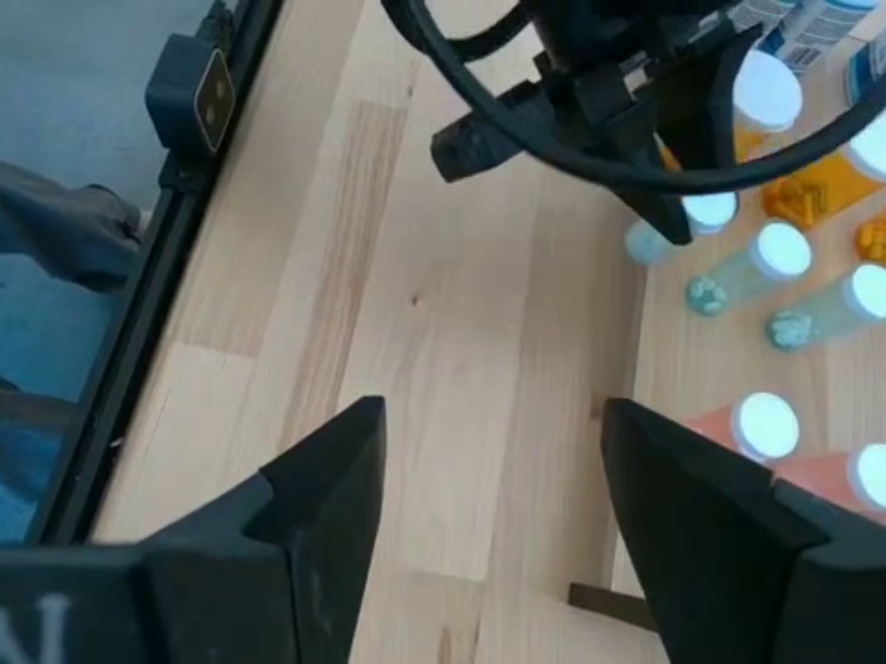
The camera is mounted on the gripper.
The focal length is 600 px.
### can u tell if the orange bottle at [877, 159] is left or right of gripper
Right

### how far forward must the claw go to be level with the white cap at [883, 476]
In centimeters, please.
11.2 cm

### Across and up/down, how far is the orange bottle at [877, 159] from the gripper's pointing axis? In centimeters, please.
Right: 21.0 cm; up: 3.3 cm

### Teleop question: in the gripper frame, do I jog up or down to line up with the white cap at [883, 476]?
Down

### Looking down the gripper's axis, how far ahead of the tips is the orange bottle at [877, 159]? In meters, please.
0.210 m

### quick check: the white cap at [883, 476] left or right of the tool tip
Right

